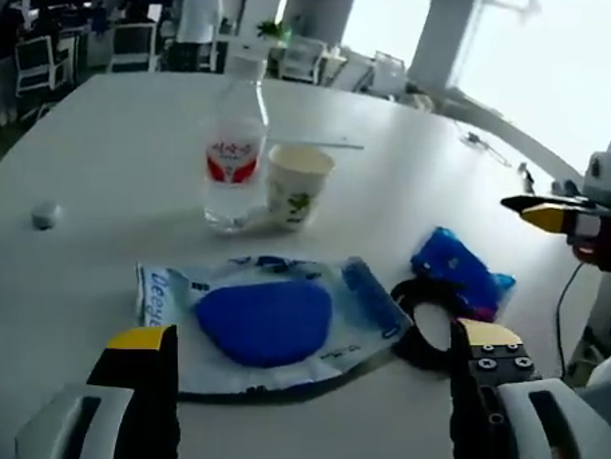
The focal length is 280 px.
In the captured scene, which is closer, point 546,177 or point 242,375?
point 242,375

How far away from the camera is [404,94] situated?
2170mm

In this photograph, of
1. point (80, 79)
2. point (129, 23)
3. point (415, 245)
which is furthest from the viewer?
point (80, 79)

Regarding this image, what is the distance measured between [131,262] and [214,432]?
0.547ft

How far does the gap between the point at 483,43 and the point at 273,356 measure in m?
3.038

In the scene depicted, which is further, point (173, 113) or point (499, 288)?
point (173, 113)

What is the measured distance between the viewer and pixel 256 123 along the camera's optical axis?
227 millimetres

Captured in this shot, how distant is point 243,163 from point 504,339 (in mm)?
229

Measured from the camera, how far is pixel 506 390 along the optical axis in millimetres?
58

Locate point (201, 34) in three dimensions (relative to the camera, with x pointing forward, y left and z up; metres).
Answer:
(2.005, 0.961, 1.754)

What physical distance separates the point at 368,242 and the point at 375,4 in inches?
171.30

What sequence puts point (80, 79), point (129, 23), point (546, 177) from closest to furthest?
point (546, 177)
point (129, 23)
point (80, 79)

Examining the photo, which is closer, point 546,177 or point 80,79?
point 546,177

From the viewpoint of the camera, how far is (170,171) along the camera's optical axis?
35.4 cm

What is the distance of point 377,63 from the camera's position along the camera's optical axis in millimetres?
1979

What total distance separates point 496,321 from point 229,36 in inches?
133.34

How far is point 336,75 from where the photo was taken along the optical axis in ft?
4.898

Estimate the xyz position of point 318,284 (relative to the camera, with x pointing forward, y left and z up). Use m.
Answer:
(0.258, -0.012, -0.050)

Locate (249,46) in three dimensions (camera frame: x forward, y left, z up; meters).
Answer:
(2.600, 0.623, 1.994)

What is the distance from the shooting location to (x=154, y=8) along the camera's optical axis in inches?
82.22

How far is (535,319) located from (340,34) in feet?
15.798

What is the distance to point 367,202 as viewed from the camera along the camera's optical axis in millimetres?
414

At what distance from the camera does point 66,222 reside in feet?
0.758
